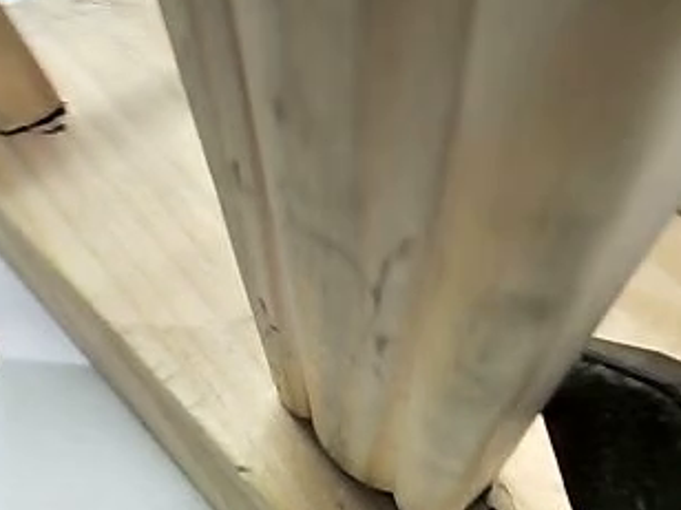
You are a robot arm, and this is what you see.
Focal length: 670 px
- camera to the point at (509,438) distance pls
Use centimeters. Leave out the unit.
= 8.2
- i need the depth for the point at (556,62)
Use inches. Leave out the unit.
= 2.0
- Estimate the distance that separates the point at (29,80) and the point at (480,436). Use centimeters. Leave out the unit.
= 14.5
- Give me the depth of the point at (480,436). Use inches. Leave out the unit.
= 3.1
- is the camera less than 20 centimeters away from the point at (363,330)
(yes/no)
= yes
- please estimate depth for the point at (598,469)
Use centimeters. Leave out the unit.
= 8.0
